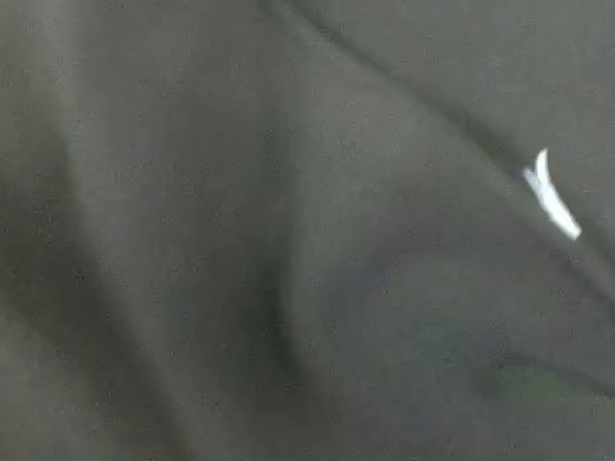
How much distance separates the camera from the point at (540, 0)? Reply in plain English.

The distance between the lens and the point at (540, 0) is 0.218 m.

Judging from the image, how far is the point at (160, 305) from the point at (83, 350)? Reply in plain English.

As the crow flies, the point at (160, 305) to the point at (83, 350) is 0.019 m.

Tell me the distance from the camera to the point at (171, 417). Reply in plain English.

Relative to the camera, the point at (171, 417) sits at a depth of 0.250 m.

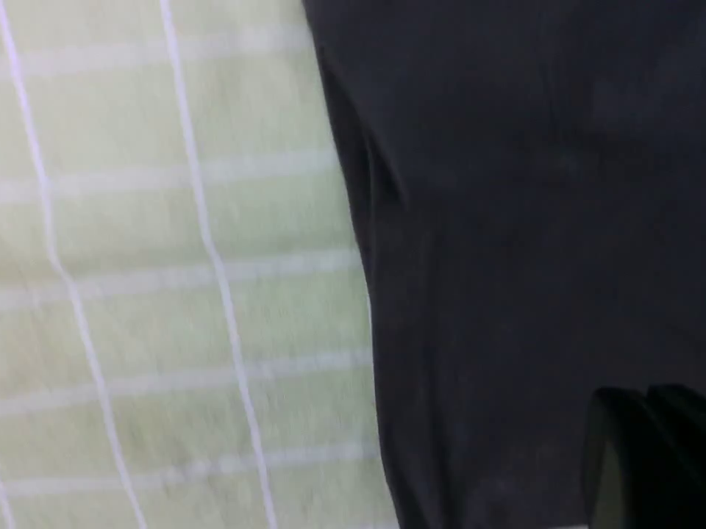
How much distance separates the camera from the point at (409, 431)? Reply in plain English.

The distance between the lens and the point at (409, 431) is 0.237 m.

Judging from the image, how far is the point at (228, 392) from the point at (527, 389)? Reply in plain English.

As the crow flies, the point at (228, 392) to the point at (527, 389) is 0.104 m.

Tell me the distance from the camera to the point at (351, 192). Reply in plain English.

Relative to the camera, the point at (351, 192) sits at a depth of 0.210 m.

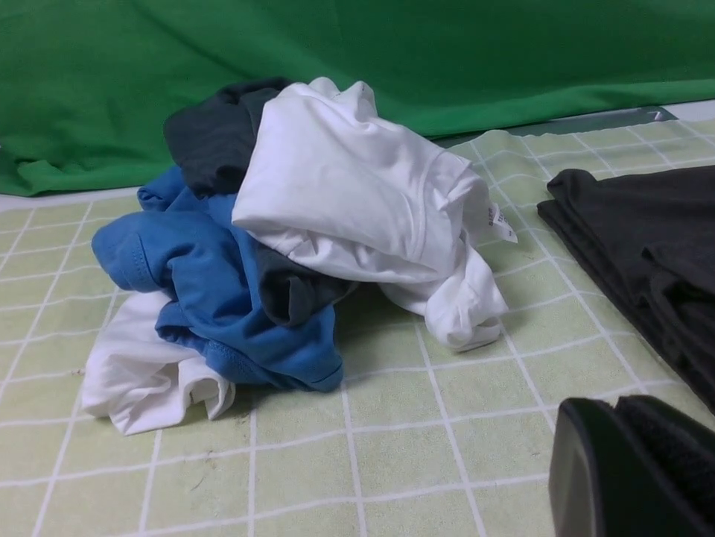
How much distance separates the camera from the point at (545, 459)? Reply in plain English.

The distance between the lens and the point at (545, 459) is 0.299 m.

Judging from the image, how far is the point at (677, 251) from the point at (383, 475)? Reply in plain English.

As the crow flies, the point at (677, 251) to the point at (383, 475) is 0.197 m.

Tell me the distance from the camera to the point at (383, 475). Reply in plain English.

Relative to the camera, the point at (383, 475) sits at a depth of 0.298 m.

